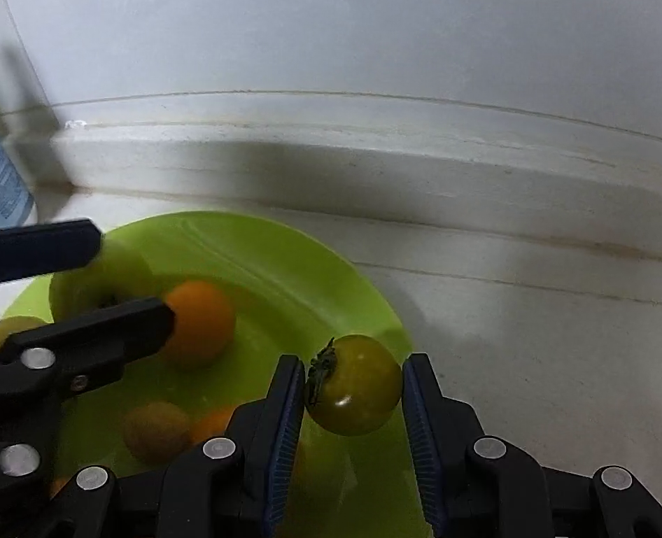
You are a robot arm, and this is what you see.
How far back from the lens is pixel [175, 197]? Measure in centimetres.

Roughly 24.8 centimetres.

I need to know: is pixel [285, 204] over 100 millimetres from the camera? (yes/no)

Yes.

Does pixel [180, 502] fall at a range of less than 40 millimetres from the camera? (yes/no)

No.

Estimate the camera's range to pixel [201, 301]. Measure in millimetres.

Roughly 165 millimetres.

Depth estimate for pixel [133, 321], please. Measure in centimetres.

Roughly 11.2 centimetres.

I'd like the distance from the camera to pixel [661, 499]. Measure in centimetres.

Roughly 11.4 centimetres.

